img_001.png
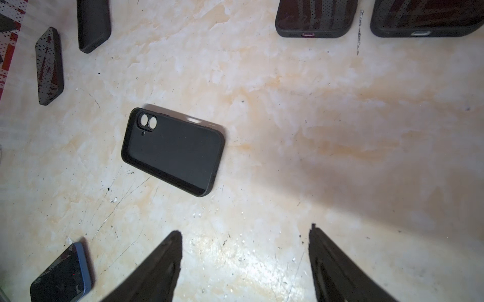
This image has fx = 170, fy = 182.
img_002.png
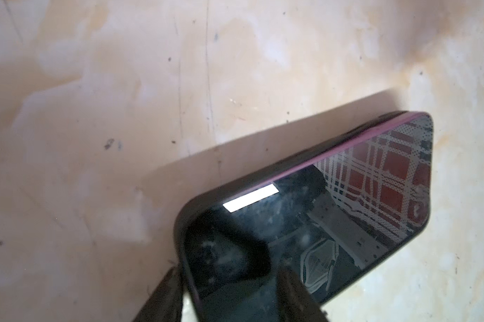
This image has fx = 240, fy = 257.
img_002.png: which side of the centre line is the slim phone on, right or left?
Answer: Right.
